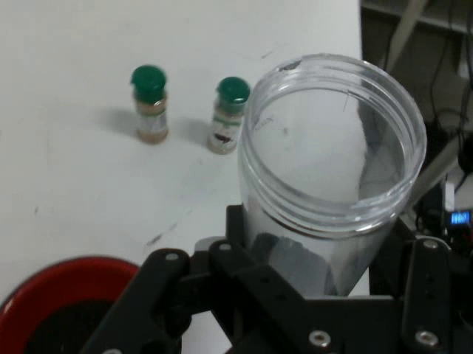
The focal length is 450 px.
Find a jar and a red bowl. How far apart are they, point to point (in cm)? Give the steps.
Jar: at (148, 77), depth ≈ 46.7 cm
Red bowl: at (71, 282), depth ≈ 40.7 cm
Difference in the image plane ≈ 20.7 cm
Depth difference = 46.7 - 40.7 = 6.0 cm
Distance = √(difference in the image plane² + depth difference²) = √(20.7² + 6.0²) = 21.6 cm
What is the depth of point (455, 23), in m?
1.24
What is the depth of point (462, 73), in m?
1.50
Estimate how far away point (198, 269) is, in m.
0.14
